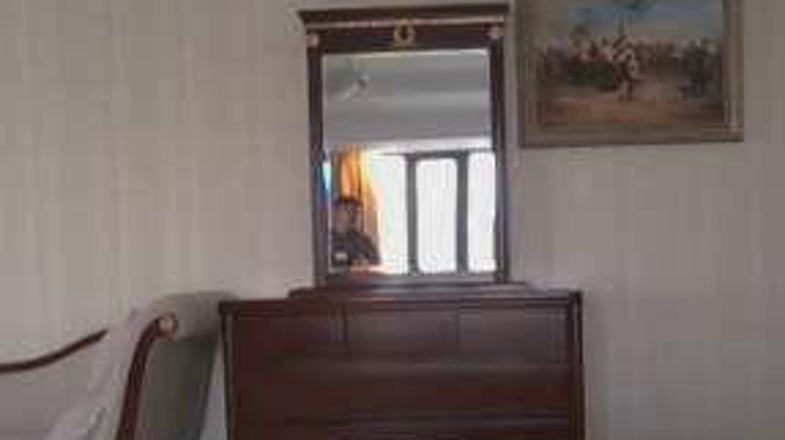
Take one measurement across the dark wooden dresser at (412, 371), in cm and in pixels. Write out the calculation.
Actual size: about 113.8 cm
Edge pixels: (228, 390), (582, 355)
Size in pixels = sqrt((582 - 228)^2 + (390 - 355)^2) = 356 px
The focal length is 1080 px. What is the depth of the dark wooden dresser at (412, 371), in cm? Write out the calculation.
Depth = focal length * actual size / size in pixels = 1080 * 113.8 / 356 = 345.2 cm
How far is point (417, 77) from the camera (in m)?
3.81
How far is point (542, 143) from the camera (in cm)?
385.3
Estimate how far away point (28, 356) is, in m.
3.94
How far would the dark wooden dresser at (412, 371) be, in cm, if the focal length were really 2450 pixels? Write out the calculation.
Depth = focal length * actual size / size in pixels = 2450 * 113.8 / 356 = 783.2 cm
